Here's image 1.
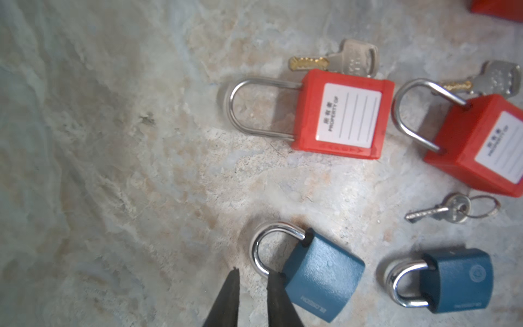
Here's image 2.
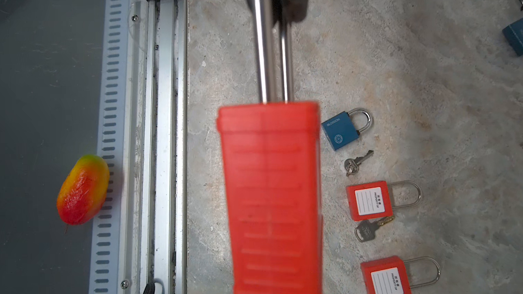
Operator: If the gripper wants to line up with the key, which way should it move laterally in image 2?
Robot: Right
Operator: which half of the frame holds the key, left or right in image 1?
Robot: Right
